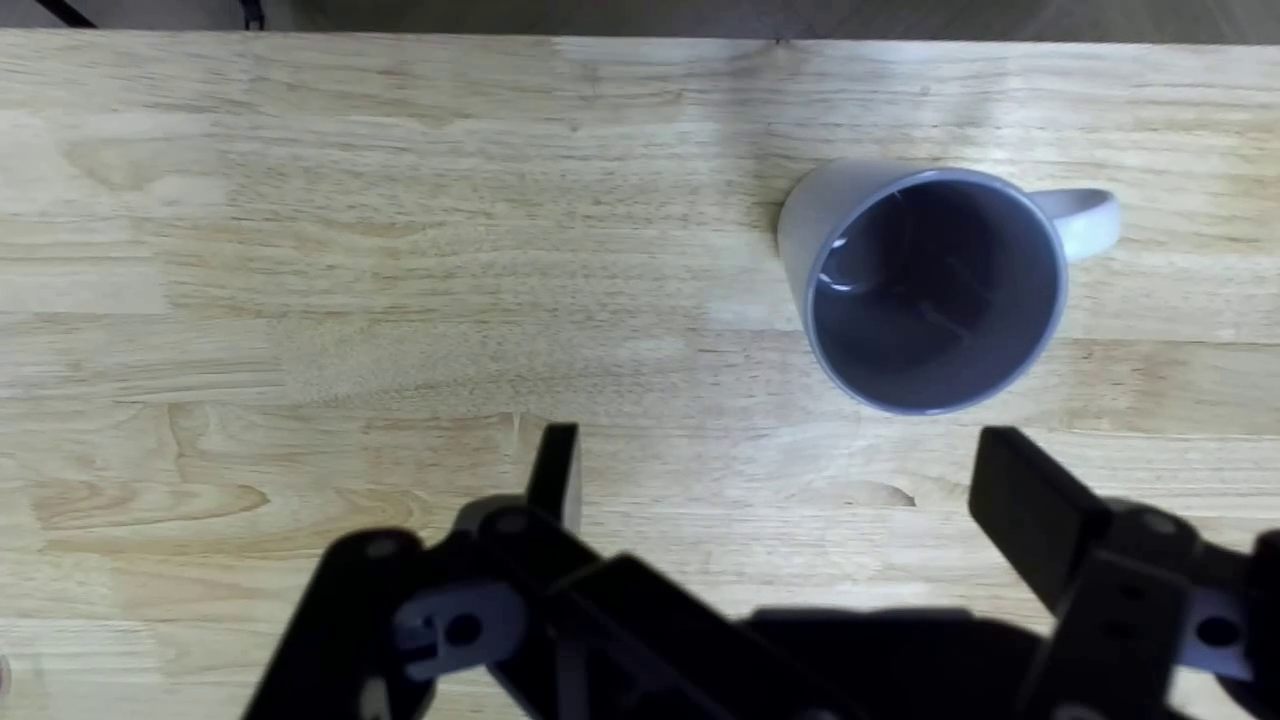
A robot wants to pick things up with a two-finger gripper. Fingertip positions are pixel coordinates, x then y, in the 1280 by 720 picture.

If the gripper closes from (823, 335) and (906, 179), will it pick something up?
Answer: No

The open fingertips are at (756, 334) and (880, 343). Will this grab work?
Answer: No

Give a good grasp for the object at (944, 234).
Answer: [[809, 367], [924, 139]]

